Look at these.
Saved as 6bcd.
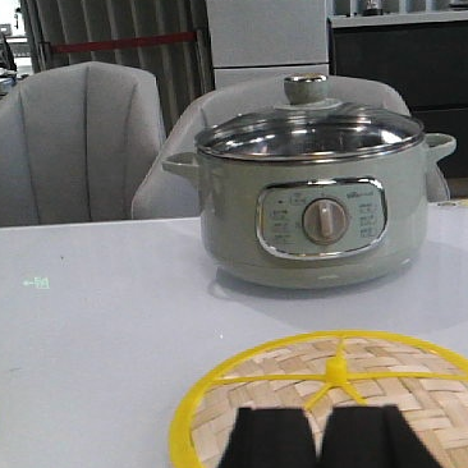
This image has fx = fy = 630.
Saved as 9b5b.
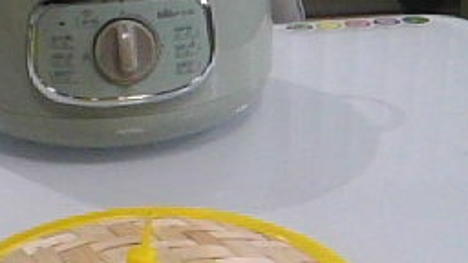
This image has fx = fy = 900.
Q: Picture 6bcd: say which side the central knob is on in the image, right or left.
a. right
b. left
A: a. right
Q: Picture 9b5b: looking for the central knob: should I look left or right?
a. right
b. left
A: b. left
